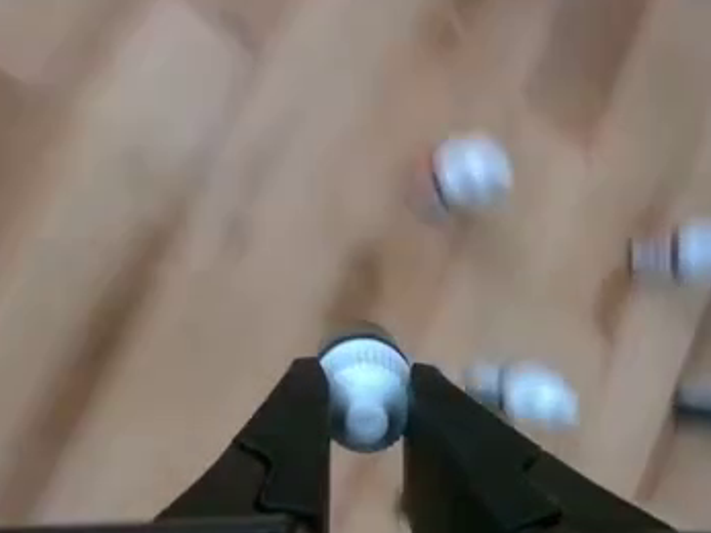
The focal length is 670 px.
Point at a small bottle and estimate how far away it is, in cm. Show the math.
Pixel: (707, 255)
Endpoints: (693, 222), (693, 281)
Size in pixels = 281 − 222 = 59 px
Real size ≈ 2.4 cm
Distance = focal length × real size ÷ size in pixels = 670 × 2.4 ÷ 59 = 27.3 cm
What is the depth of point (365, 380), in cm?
9.9
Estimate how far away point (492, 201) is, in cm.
26.4
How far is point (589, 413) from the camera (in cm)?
28.1
